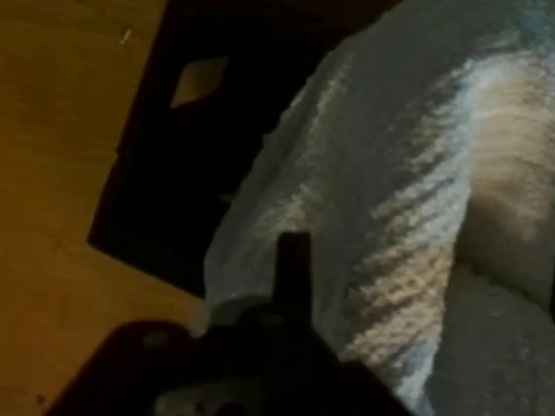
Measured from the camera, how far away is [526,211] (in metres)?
0.173

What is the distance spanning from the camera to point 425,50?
0.158 m

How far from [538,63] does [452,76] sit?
1.9 cm

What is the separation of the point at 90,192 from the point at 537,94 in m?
0.258

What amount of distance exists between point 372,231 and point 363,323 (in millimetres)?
20

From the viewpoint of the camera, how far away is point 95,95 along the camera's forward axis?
13.82 inches

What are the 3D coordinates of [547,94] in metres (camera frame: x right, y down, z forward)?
(0.059, -0.025, 0.157)

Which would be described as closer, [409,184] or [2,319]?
[409,184]

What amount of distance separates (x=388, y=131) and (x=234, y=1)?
165 millimetres

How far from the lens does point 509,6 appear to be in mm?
155

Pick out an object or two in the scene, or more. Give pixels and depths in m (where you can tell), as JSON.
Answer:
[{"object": "towel", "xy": [394, 153], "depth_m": 0.155}, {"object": "box", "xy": [180, 187]}]

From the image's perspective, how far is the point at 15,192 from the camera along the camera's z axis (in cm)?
37.6

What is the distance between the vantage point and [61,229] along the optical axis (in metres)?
0.376

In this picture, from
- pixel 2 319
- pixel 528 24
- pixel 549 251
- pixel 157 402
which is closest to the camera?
pixel 157 402

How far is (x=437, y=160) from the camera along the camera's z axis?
0.153 metres

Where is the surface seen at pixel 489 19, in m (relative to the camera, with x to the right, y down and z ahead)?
(0.046, -0.041, 0.155)

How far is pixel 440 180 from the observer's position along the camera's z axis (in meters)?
0.154
